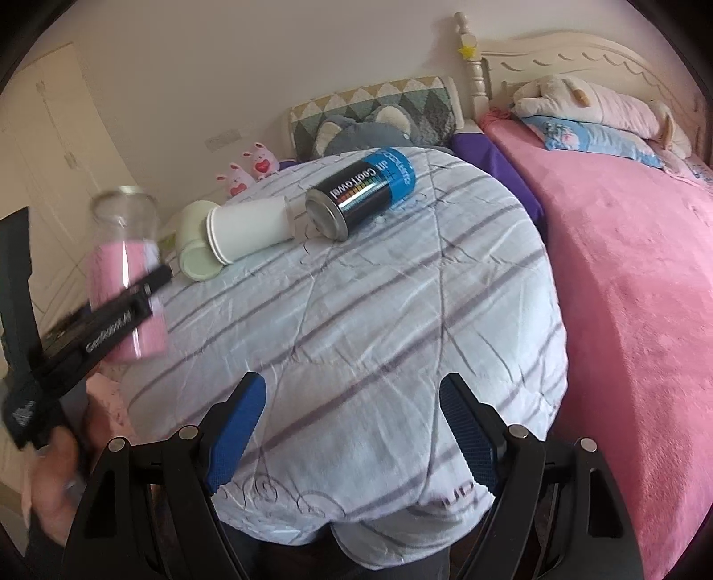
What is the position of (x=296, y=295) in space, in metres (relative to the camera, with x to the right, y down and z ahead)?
(-0.049, -0.009, 0.242)

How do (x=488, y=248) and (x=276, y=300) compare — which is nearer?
(x=488, y=248)

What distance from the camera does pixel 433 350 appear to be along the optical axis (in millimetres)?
167

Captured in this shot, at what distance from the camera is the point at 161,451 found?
0.201 feet

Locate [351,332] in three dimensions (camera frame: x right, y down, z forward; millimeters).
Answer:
(0, 19, 195)

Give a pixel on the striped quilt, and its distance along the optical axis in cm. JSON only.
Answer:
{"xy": [379, 321], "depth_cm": 19.4}

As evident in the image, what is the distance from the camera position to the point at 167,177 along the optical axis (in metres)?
1.442

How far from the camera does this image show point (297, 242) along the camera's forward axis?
302 mm

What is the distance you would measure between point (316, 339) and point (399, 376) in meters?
0.069

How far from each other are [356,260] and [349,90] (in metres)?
1.101

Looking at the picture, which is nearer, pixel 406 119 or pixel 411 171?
pixel 411 171

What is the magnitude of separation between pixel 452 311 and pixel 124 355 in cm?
24.3

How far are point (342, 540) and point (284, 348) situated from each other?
0.239 metres

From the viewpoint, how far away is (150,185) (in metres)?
1.498

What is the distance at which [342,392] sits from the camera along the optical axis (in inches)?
6.53

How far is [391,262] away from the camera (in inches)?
9.13

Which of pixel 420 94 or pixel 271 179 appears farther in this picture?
pixel 420 94

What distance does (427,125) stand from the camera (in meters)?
0.833
